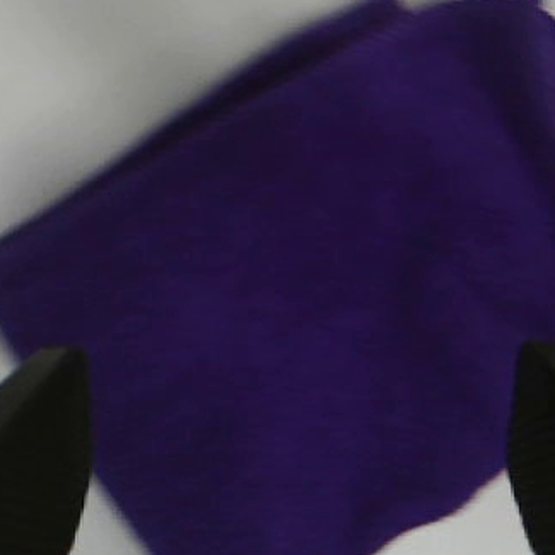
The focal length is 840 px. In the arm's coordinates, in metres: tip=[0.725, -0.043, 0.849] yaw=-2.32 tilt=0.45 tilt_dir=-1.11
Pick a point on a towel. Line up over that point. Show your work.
Towel: at (335, 325)
Spot straight below the gripper: (220, 318)
Gap right in the image: about 0.033 m
Gap up in the image: about -0.002 m
Image right, in the arm's axes = (cos(yaw), sin(yaw)) = (cos(-2.32), sin(-2.32)) = (-0.681, -0.732)
Image up, in the arm's axes = (-sin(yaw), cos(yaw)) = (0.732, -0.681)
Move = gap right * image right + gap up * image up = 0.033 * (-0.681, -0.732) + (-0.002) * (0.732, -0.681) = (-0.024, -0.023) m
Target = tip + move = (0.725, -0.043) + (-0.024, -0.023) = (0.701, -0.066) m
Length of the move = sqrt((-0.024)^2 + (-0.023)^2) = 0.033 m
Lined up before the move (within 0.02 m)? 0.033 >= 0.02, so no
